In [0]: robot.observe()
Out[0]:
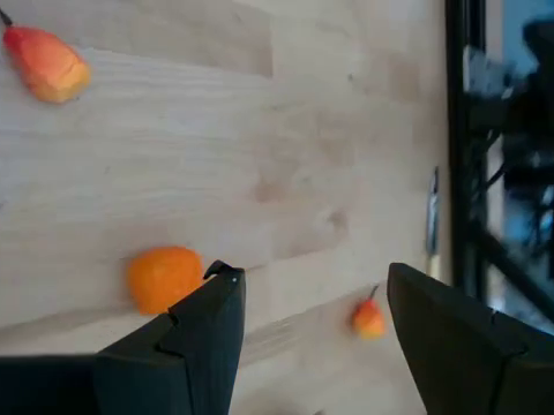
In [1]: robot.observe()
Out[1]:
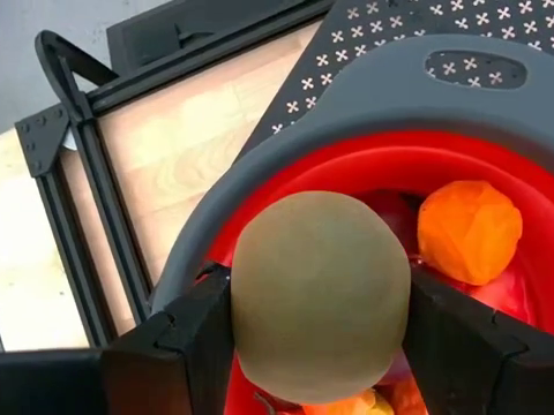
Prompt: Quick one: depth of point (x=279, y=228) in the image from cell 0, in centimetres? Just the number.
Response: 29.3

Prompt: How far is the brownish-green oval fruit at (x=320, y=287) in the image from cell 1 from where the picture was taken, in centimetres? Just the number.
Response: 7.7

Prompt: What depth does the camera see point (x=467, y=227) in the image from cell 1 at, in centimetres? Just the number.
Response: 14.0

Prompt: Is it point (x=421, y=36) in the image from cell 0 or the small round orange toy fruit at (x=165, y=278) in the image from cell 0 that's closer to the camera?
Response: small round orange toy fruit at (x=165, y=278) in the image from cell 0

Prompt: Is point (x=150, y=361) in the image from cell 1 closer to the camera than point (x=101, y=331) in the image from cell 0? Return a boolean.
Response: true

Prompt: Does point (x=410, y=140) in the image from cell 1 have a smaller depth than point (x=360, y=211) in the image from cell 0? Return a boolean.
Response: true

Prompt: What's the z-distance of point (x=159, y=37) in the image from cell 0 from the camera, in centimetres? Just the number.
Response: 22.8

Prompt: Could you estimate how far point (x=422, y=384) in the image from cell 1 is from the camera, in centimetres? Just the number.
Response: 8.5

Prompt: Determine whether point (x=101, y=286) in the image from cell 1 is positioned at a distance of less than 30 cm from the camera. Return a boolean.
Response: false

